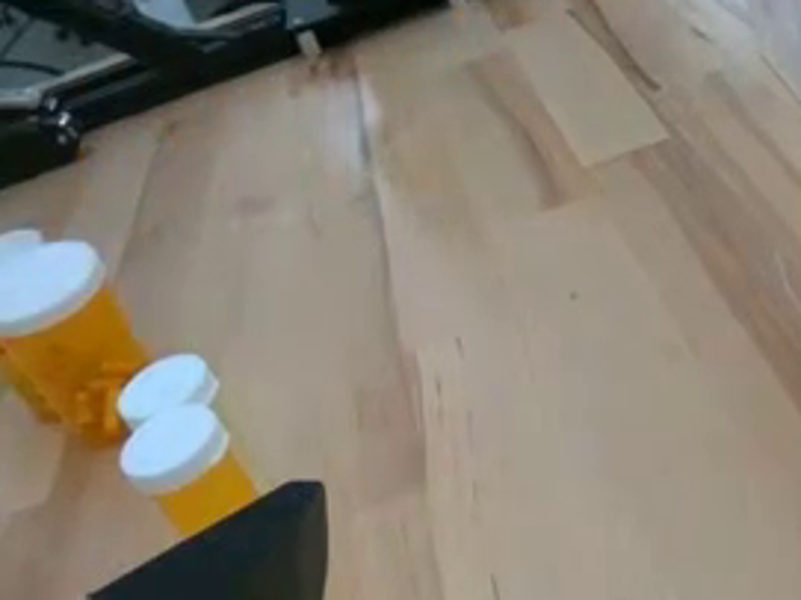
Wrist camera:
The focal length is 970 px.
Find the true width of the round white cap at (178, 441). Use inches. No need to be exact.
A gripper closing on the round white cap at (178, 441) needs an opening of about 1 inch.
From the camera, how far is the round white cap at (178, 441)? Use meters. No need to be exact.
From the viewpoint of this photo, the round white cap at (178, 441) is 0.24 meters away.
